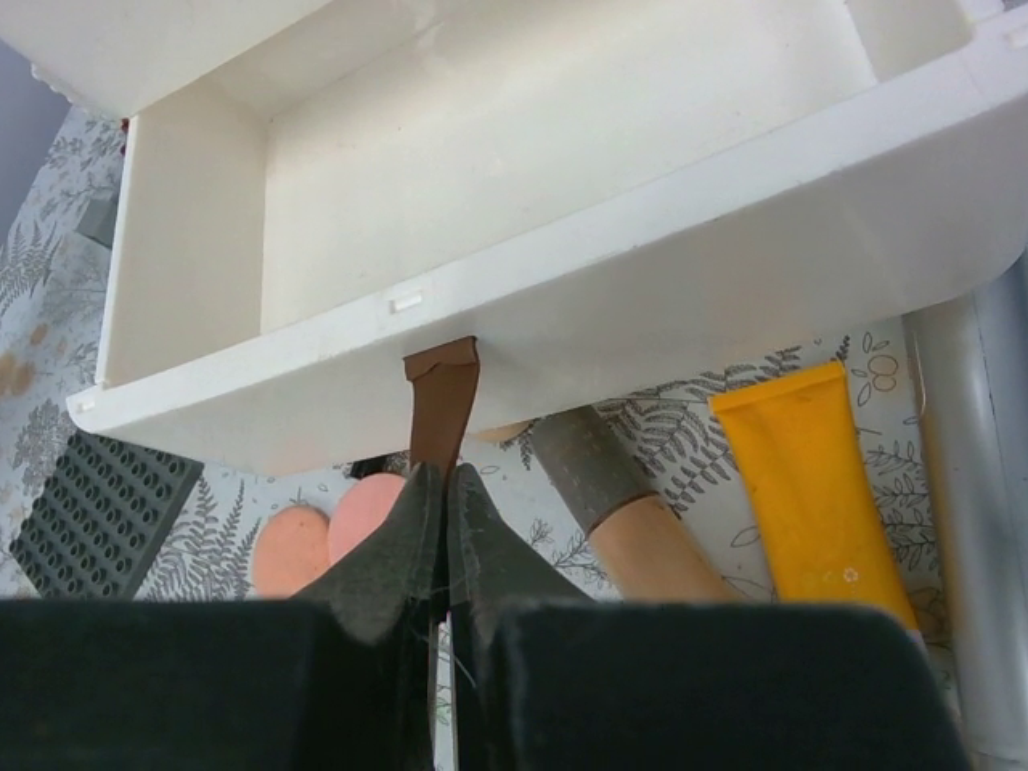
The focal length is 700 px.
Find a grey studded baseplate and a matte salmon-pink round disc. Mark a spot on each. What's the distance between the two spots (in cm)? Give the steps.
Grey studded baseplate: at (119, 485), depth ≈ 42.9 cm
Matte salmon-pink round disc: at (370, 498), depth ≈ 31.7 cm
Gap in the image plane ≈ 16.9 cm
Depth gap = 42.9 − 31.7 = 11.2 cm
Distance = √(gap in the image plane² + depth gap²) = √(16.9² + 11.2²) = 20.3 cm
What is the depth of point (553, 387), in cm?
19.0
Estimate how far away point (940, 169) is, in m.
0.12
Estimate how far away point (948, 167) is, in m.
0.12
